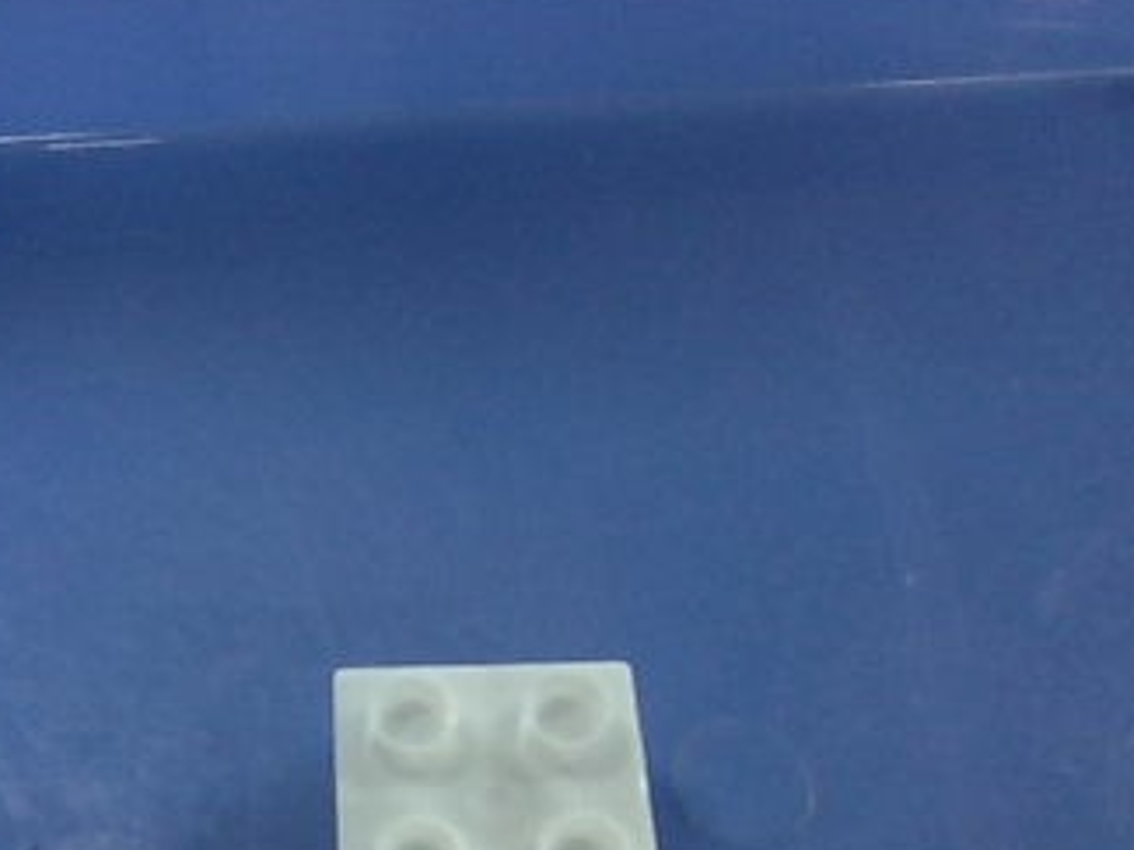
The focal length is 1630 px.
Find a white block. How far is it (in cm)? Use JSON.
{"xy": [498, 837], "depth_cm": 16.4}
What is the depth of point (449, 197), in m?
0.241
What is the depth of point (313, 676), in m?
0.197
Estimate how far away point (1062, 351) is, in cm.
22.5
